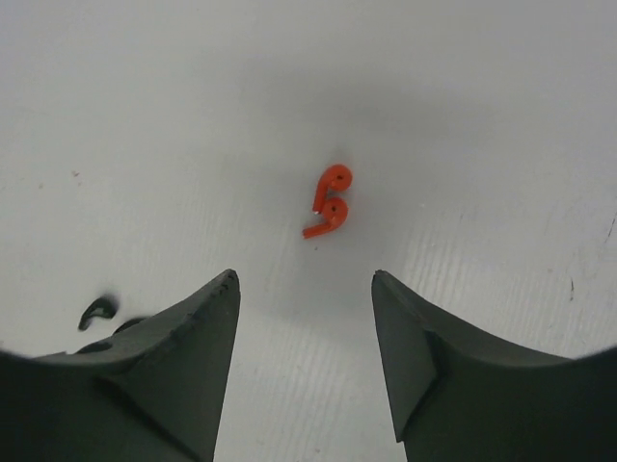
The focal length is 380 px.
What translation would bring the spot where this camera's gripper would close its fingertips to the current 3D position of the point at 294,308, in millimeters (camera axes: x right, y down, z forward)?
(-8, 30, 88)

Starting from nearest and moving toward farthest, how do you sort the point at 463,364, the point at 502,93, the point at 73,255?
the point at 463,364 < the point at 502,93 < the point at 73,255

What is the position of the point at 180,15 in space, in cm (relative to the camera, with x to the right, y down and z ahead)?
(-8.1, -13.7, 23.3)

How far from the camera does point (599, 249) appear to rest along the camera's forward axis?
0.210 metres

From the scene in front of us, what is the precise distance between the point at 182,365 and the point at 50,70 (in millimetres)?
261

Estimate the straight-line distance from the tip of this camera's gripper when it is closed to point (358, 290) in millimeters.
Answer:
89

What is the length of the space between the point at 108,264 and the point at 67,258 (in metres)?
0.031

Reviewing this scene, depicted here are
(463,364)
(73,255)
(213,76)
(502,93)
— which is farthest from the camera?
(73,255)

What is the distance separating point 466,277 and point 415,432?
0.148 meters

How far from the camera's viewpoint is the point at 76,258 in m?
0.256

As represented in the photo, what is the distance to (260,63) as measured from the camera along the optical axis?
0.229 metres

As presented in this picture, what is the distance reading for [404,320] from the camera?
0.100 metres

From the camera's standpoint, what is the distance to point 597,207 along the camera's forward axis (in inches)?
8.21

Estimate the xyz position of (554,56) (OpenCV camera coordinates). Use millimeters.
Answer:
(136, -99, 206)

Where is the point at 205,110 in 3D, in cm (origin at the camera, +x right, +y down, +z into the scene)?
(-6.6, -7.8, 23.6)

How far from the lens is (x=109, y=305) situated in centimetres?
25.0

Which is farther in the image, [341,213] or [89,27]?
[89,27]

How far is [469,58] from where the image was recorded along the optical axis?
212 mm

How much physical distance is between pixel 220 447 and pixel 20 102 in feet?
0.889

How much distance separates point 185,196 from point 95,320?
0.109 m

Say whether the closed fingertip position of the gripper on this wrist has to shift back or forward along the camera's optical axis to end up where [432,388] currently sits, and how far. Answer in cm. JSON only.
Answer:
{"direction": "back", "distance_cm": 7.1}

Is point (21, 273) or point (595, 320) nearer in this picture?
point (595, 320)

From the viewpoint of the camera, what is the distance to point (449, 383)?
0.069m

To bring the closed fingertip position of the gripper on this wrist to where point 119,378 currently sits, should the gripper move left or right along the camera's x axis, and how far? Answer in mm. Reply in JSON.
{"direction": "left", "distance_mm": 27}

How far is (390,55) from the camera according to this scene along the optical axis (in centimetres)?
21.8

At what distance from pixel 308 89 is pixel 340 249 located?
0.324ft
